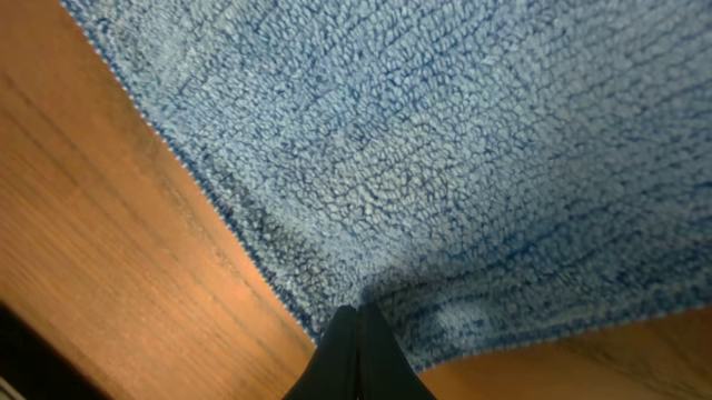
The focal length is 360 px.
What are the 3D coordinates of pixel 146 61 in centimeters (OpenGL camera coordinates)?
(-5.7, 3.8, -10.0)

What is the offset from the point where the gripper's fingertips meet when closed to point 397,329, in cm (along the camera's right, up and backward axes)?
(1.3, -0.2, -0.7)

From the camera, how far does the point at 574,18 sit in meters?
0.06

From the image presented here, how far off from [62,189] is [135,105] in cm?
5.9

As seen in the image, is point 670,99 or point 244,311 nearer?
point 670,99

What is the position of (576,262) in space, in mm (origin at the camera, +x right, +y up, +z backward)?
(49, -14, -79)

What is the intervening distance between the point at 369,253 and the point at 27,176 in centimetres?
14.3

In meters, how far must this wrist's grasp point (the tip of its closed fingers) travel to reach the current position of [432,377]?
0.03

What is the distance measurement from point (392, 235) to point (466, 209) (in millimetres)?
20

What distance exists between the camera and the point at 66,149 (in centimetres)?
12.8

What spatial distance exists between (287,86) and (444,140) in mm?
40

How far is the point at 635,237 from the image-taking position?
0.07 m

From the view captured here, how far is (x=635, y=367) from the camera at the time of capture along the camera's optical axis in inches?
3.34

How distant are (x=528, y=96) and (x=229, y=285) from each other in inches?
4.15

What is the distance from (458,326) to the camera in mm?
96

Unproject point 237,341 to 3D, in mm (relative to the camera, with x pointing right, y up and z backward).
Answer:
(-42, -53, -132)

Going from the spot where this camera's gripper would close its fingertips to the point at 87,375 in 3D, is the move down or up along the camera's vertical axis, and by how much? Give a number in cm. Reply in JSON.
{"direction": "down", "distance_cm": 5.6}

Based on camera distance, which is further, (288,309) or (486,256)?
(288,309)

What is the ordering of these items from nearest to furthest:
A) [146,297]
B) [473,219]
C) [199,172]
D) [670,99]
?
1. [670,99]
2. [473,219]
3. [199,172]
4. [146,297]

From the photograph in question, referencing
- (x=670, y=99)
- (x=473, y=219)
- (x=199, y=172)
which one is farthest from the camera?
(x=199, y=172)

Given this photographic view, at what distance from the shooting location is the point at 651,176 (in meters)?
0.07

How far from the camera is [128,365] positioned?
166mm

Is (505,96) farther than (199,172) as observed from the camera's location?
No

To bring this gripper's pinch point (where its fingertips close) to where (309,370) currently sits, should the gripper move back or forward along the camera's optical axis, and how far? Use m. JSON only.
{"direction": "back", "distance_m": 0.034}

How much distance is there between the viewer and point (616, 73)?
0.212ft

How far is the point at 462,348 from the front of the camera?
9.7cm
